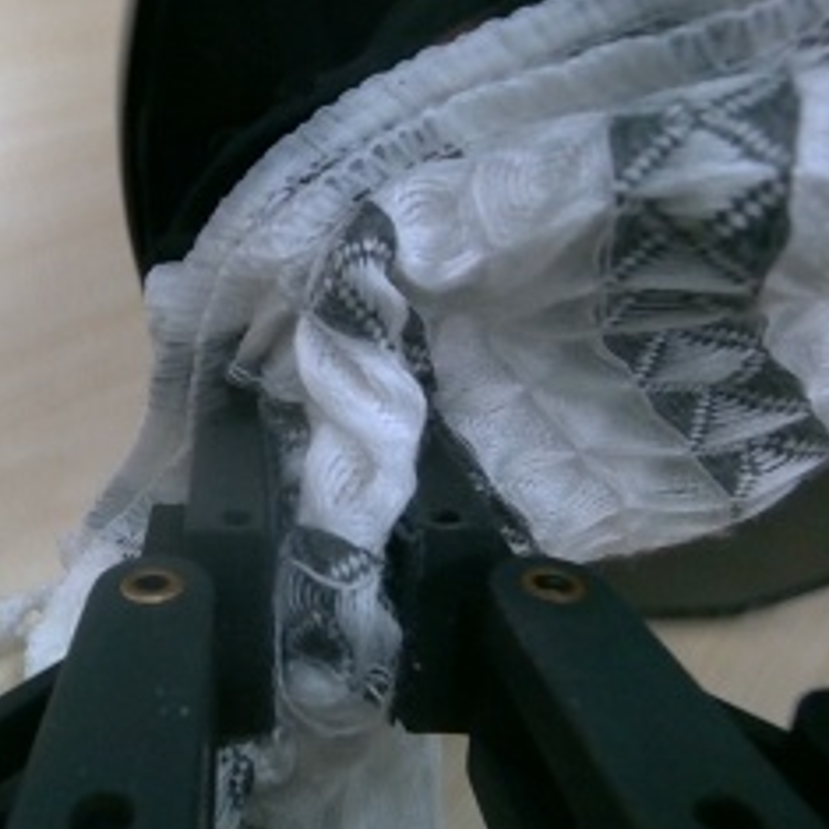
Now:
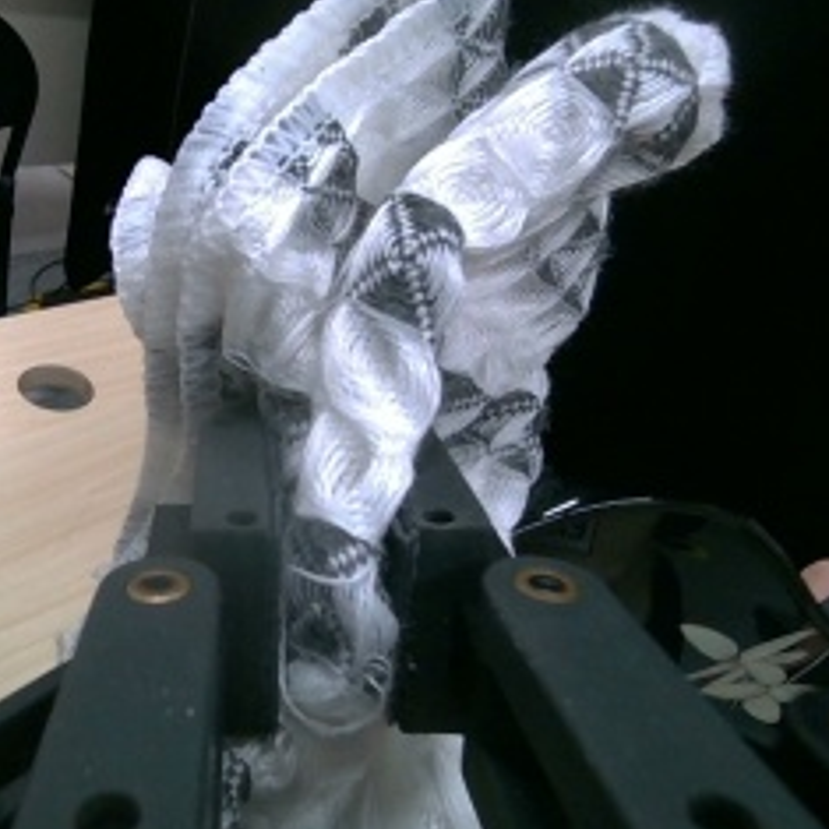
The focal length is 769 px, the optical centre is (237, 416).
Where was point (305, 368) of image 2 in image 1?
moved
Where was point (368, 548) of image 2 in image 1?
moved
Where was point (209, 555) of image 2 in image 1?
on the gripper
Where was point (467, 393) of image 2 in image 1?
moved
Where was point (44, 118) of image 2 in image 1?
out of view
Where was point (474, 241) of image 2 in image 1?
moved
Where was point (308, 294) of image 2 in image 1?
moved
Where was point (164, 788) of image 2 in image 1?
on the gripper
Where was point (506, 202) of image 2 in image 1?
moved
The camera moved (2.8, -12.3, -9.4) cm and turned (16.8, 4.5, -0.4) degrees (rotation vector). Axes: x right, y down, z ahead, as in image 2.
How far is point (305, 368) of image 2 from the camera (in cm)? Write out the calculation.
Same point in image 1: it moved, so can't triangulate
Estimated depth ≈ 9.0 cm
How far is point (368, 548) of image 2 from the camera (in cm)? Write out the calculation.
Same point in image 1: it moved, so can't triangulate
Estimated depth ≈ 8.1 cm
